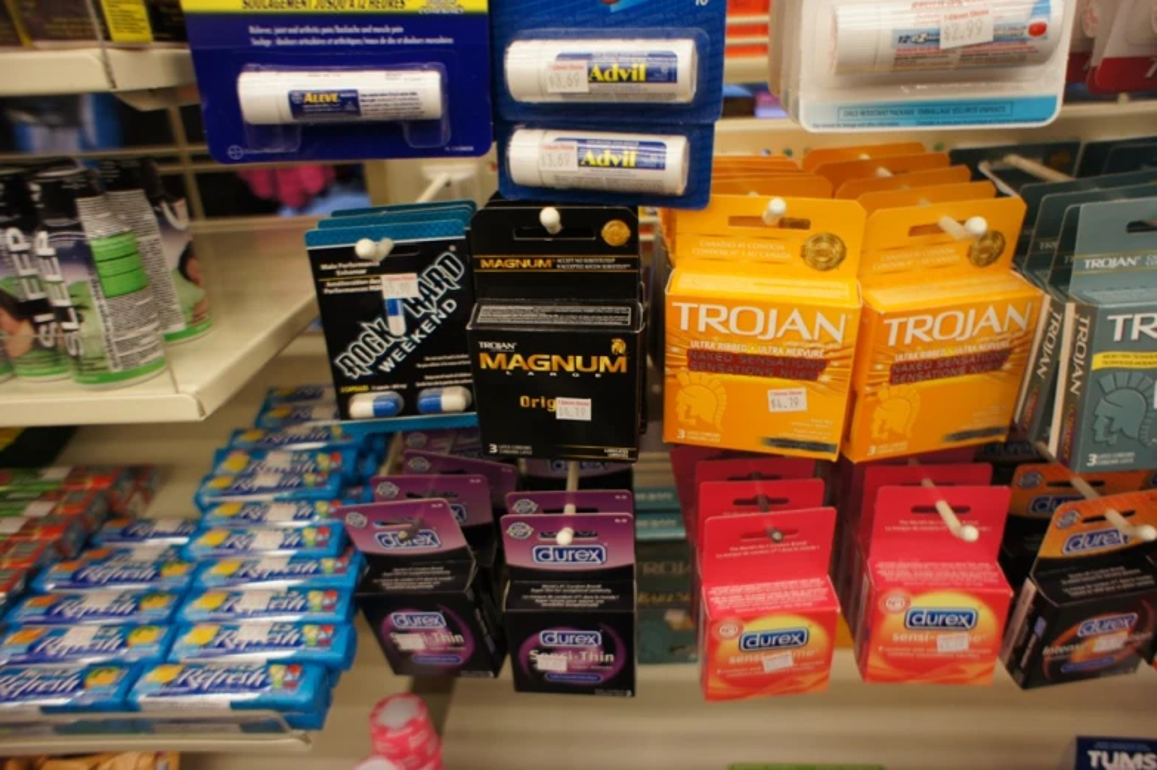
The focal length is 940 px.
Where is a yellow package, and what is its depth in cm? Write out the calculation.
Position in the image: (939, 328)
Endpoints: (912, 452), (968, 201)
Apparent size = sqrt((968 - 912)^2 + (452 - 201)^2) = 257 px
Actual size: about 10.3 cm
Distance = focal length * actual size / apparent size = 940 * 10.3 / 257 = 37.7 cm
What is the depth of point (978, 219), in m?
0.365
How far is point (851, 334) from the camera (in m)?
0.359
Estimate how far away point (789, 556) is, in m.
0.420
